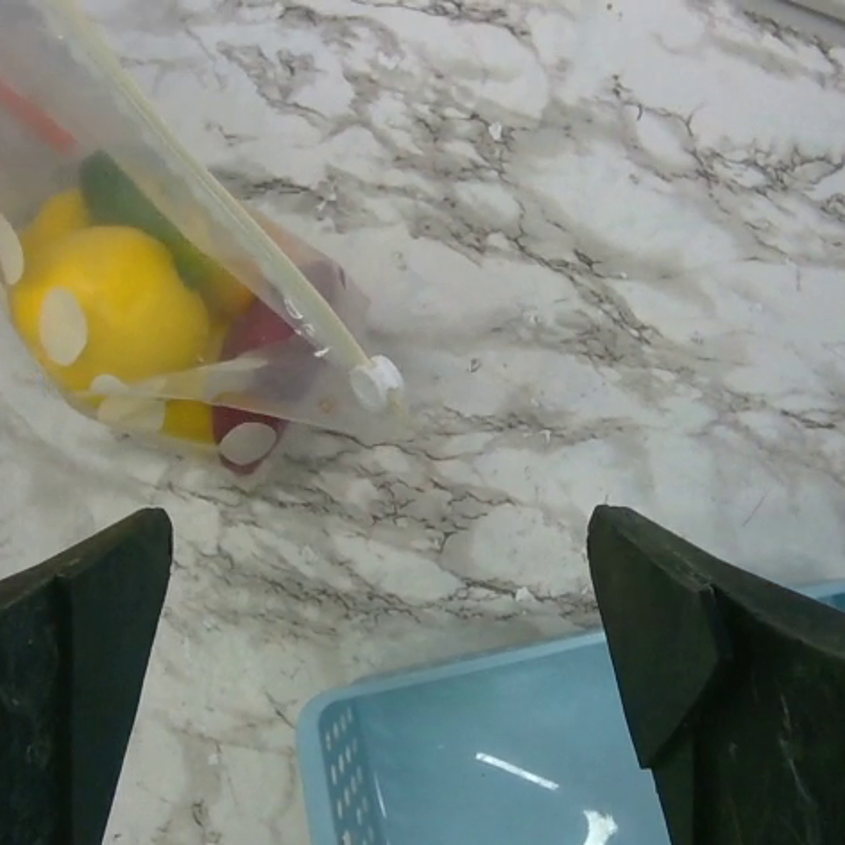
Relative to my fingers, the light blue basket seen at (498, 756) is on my right.
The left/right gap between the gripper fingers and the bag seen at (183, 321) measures nine centimetres left.
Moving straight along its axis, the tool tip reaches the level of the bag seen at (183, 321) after fourteen centimetres.
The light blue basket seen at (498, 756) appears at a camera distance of thirty-eight centimetres.
